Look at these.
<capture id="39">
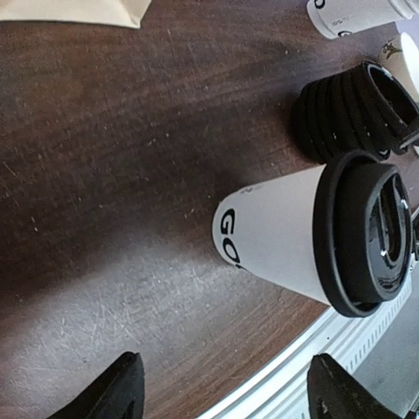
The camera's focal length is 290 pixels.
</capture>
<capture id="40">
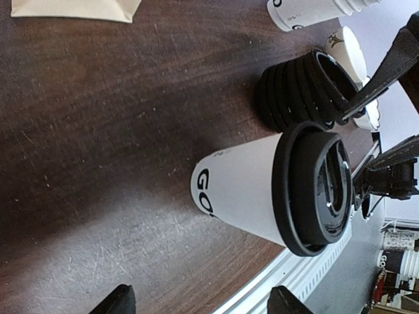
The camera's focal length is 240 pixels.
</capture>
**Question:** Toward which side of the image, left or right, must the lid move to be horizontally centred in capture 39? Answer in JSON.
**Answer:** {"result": "left"}

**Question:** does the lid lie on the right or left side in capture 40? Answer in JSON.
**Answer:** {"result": "right"}

